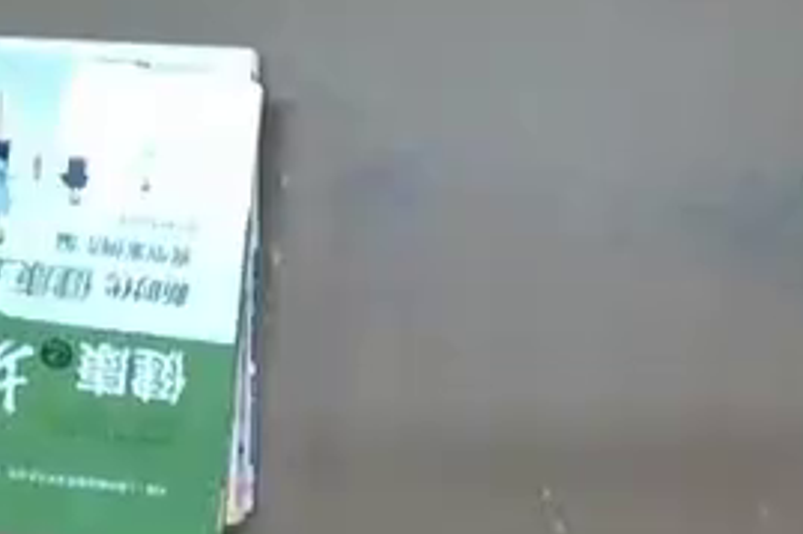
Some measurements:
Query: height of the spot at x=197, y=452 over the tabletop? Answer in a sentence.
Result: The spot at x=197, y=452 is 39 millimetres above the tabletop.
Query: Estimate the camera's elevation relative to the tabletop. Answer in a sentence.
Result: The camera is 611 millimetres above the tabletop.
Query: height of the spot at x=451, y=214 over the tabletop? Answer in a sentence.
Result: Relative to the tabletop, the height of the spot at x=451, y=214 is 0 millimetres.
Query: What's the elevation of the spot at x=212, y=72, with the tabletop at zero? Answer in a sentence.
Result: Relative to the tabletop, the height of the spot at x=212, y=72 is 26 millimetres.
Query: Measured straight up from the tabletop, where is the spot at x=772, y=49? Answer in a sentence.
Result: Measured up from the tabletop, the spot at x=772, y=49 is at 0 millimetres.
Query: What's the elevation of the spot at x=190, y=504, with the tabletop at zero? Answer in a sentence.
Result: Measured up from the tabletop, the spot at x=190, y=504 is at 40 millimetres.
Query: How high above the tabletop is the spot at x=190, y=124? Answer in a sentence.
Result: Measured up from the tabletop, the spot at x=190, y=124 is at 39 millimetres.
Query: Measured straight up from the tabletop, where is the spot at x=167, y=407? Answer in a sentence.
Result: The spot at x=167, y=407 is 40 millimetres above the tabletop.
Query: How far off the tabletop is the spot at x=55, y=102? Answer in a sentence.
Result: Relative to the tabletop, the height of the spot at x=55, y=102 is 41 millimetres.
